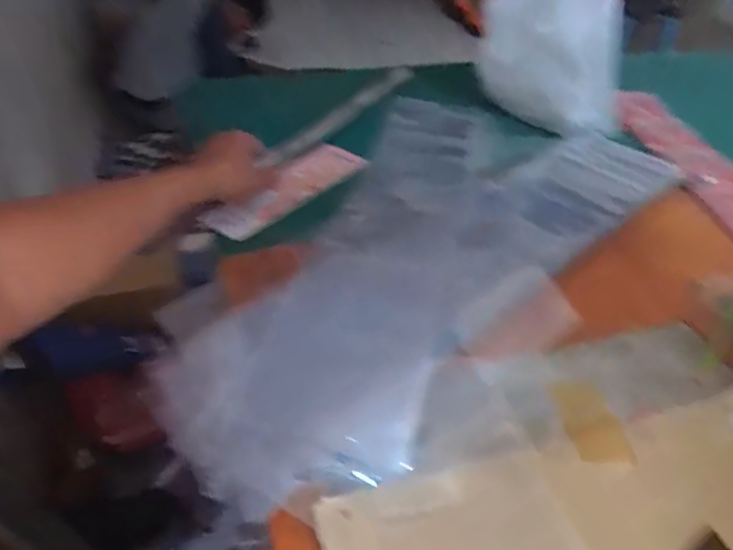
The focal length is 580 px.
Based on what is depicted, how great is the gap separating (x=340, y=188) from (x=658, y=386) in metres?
0.438

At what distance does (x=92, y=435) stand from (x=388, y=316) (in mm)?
884

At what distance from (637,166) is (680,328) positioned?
0.329 metres

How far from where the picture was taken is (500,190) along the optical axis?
2.361ft

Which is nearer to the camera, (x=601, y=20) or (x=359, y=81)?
(x=601, y=20)

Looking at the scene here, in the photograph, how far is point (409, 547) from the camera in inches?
15.44

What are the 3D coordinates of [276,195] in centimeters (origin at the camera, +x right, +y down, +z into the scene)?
(-11.5, -10.2, 75.4)

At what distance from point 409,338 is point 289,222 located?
25.0cm

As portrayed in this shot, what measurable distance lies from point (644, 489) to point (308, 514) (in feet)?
0.856

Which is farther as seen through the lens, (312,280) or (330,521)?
(312,280)

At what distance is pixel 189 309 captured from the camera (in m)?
0.583

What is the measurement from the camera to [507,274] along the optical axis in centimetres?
59.3

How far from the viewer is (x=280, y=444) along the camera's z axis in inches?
16.80

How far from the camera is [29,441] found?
1.115 metres

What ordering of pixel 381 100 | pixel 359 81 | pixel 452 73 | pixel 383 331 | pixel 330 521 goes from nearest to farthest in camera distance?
pixel 330 521 → pixel 383 331 → pixel 381 100 → pixel 452 73 → pixel 359 81

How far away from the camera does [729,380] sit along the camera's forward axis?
1.698 feet

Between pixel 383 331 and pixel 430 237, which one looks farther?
pixel 430 237

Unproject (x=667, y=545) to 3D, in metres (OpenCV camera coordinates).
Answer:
(0.217, 0.195, 0.396)

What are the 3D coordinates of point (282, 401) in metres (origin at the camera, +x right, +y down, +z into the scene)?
(-0.066, 0.099, 0.453)

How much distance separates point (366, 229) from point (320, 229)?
0.051 metres

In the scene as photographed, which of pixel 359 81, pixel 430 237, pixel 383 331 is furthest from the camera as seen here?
pixel 359 81

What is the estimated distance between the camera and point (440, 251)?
1.968ft

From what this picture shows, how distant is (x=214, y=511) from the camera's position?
123.7 centimetres
